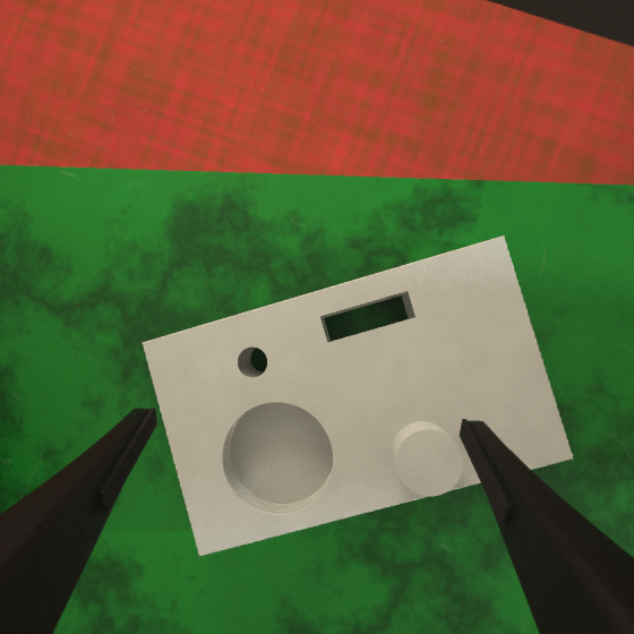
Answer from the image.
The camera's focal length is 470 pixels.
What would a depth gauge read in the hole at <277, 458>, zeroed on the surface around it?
13 mm.
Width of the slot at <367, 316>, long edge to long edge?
11 mm.
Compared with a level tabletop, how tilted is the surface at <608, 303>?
0°.
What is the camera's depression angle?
85°.
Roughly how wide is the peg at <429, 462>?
24 mm.
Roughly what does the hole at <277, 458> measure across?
46 mm.
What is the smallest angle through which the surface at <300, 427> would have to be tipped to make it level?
0°.
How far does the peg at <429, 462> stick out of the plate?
16 mm.
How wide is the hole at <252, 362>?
13 mm.
